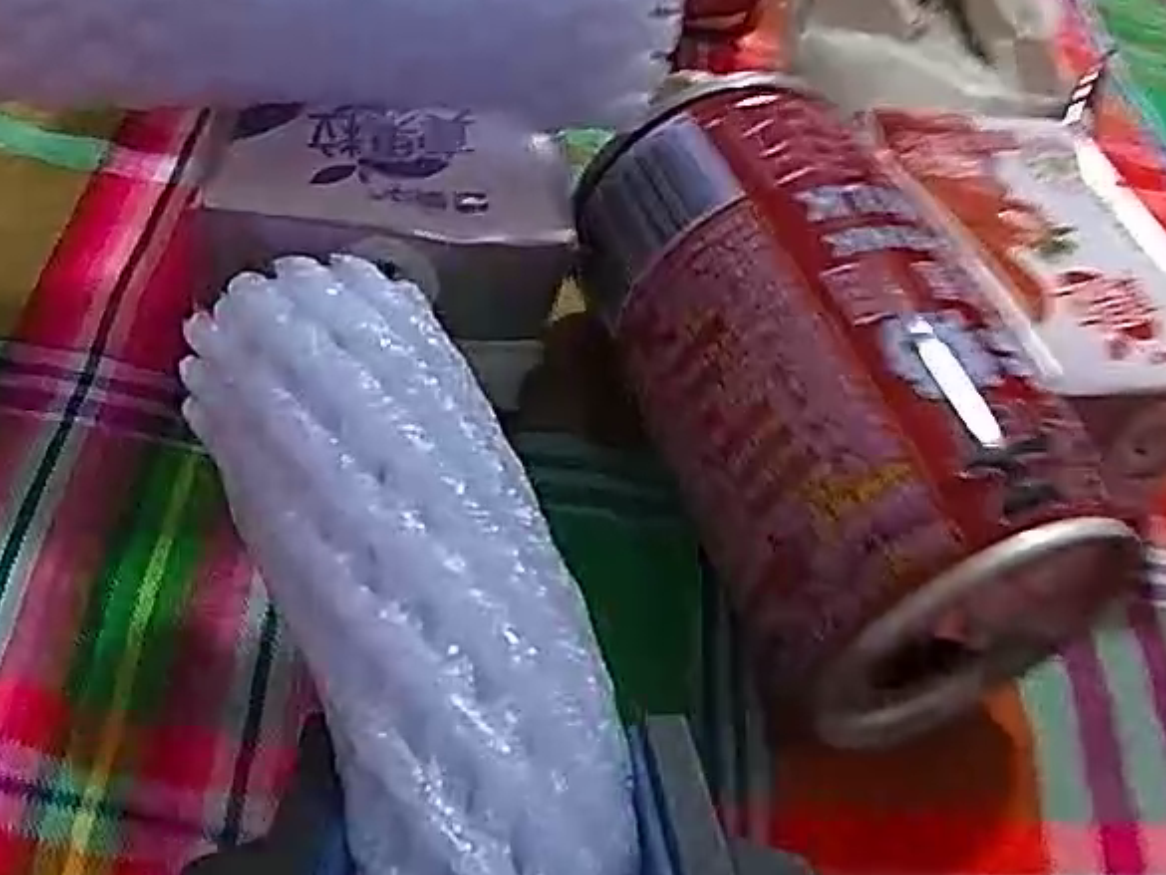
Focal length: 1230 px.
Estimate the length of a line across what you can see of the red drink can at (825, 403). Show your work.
Real size ≈ 4.8 cm
Edges: (672, 472), (1015, 319)
Size in pixels = √((1015 − 672)² + (472 − 319)²) = 376 px
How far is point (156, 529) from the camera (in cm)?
16.0
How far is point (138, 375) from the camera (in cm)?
17.7
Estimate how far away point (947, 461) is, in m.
0.13
